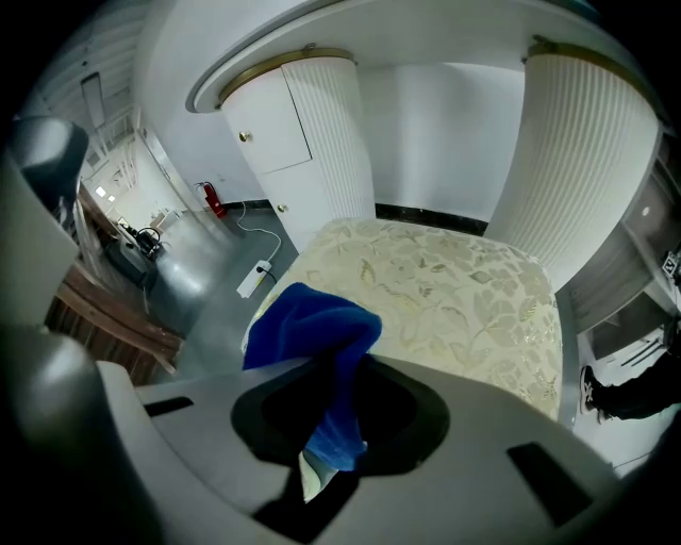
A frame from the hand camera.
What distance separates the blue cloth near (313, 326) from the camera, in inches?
4.1
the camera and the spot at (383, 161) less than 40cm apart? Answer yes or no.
no
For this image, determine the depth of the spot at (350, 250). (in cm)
19.6
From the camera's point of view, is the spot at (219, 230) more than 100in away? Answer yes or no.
no
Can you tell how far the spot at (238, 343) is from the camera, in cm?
63.7
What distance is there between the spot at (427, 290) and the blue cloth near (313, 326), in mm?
109
